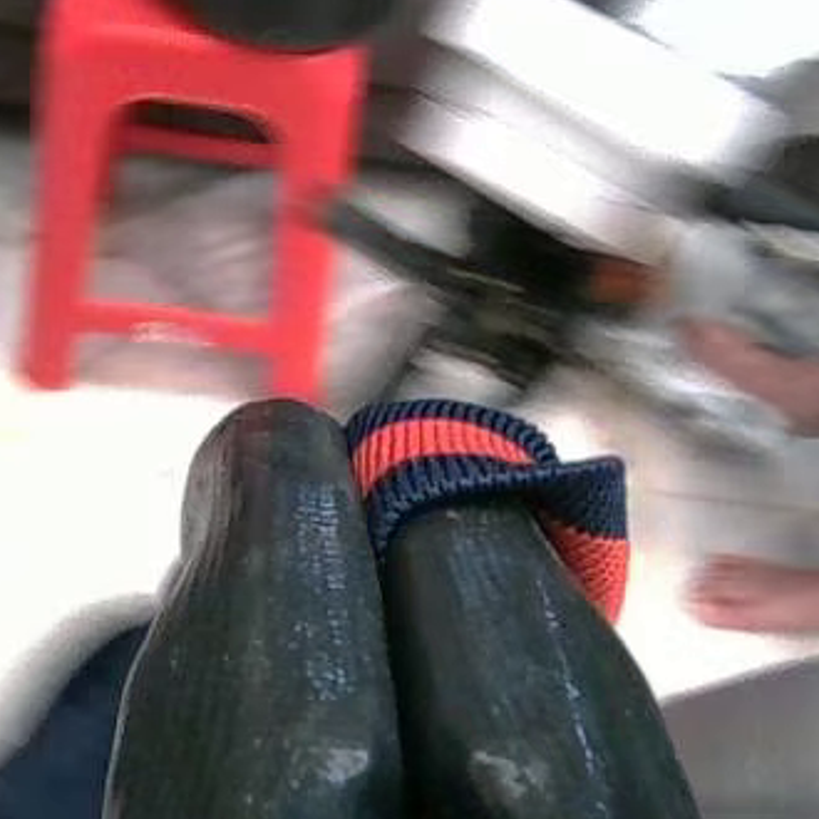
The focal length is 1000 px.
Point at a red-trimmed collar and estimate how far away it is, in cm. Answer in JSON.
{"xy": [495, 462], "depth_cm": 7.6}
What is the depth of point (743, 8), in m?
0.23
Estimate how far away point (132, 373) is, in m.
1.12
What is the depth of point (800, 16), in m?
0.24
